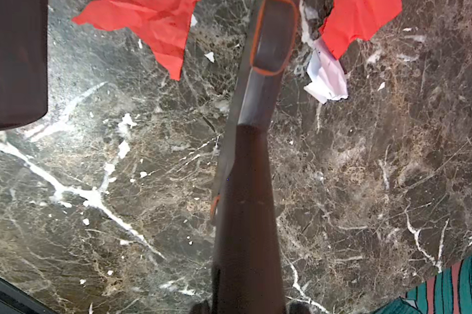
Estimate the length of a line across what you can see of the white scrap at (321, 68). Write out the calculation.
True size ≈ 4.6 cm
Edges: (316, 39), (328, 100)
Size in the image = √((328 - 316)² + (100 - 39)²) = 62 px
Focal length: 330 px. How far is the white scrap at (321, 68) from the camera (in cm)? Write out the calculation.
Distance from the camera = focal length × true size / size in the image = 330 × 4.6 / 62 = 24.5 cm
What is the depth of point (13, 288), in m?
0.31
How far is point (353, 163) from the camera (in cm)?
34.8
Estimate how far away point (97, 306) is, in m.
0.35
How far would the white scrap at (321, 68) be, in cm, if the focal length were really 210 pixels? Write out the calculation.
Distance from the camera = focal length × true size / size in the image = 210 × 4.6 / 62 = 15.6 cm
